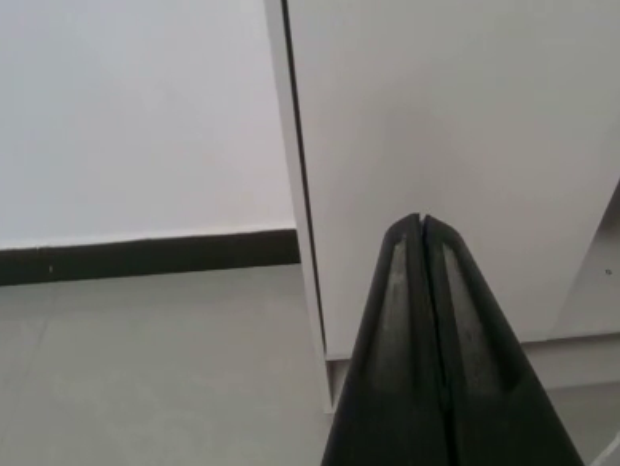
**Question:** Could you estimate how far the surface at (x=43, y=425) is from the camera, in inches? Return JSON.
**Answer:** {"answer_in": 23.8}

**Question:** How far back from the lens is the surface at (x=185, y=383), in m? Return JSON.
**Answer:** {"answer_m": 0.616}

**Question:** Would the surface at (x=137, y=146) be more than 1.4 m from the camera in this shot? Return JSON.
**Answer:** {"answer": false}

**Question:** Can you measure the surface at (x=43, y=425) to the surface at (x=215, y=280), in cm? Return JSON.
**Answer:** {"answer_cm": 24.7}

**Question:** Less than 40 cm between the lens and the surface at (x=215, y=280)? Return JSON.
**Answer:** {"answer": false}

